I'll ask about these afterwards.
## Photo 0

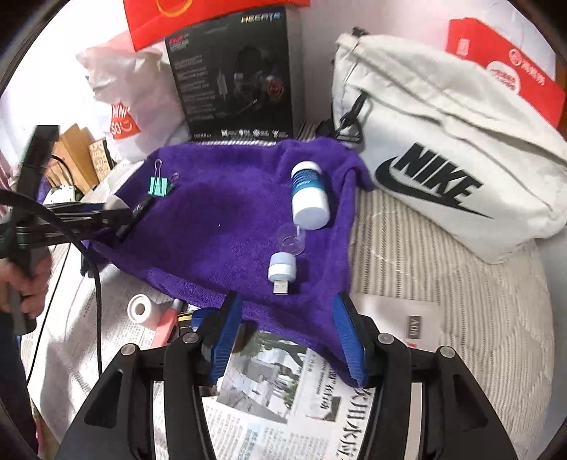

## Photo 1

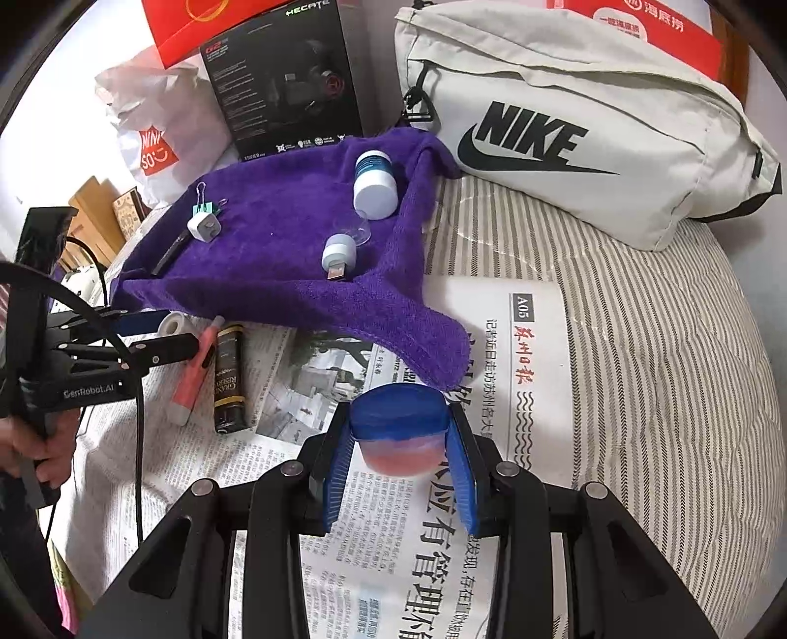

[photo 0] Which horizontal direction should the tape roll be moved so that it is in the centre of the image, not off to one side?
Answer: right
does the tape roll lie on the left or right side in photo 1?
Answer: left
